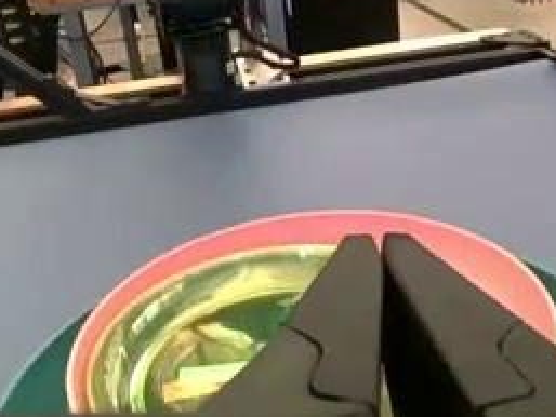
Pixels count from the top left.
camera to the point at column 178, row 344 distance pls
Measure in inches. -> 12.4
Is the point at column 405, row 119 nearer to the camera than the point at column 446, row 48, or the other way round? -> point at column 405, row 119
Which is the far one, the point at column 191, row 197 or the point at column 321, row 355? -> point at column 191, row 197
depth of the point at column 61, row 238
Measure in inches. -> 20.2
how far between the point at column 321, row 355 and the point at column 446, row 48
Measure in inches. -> 30.9
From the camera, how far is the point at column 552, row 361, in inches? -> 2.6
